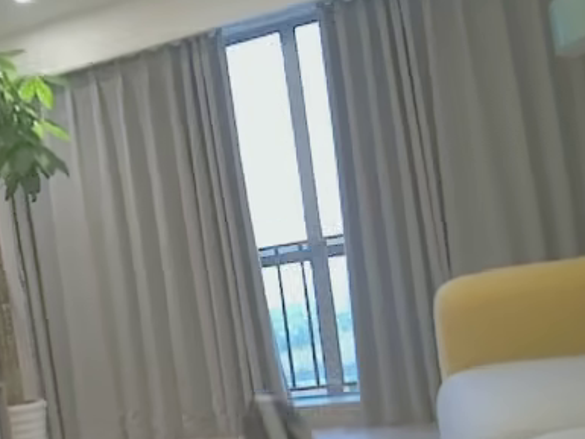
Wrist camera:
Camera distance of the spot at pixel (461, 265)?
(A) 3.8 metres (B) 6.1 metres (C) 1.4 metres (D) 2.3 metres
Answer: (A) 3.8 metres
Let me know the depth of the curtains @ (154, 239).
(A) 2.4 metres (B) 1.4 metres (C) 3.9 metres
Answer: (C) 3.9 metres
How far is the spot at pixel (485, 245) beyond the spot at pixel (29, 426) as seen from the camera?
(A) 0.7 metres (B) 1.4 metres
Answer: (A) 0.7 metres
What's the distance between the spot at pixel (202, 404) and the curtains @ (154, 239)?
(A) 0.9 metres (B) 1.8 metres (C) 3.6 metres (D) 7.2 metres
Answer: (A) 0.9 metres
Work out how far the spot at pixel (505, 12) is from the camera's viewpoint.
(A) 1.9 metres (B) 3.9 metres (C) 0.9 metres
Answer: (B) 3.9 metres
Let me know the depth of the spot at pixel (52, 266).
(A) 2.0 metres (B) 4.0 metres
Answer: (B) 4.0 metres
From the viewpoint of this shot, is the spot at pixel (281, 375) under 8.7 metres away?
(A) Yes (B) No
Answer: (A) Yes
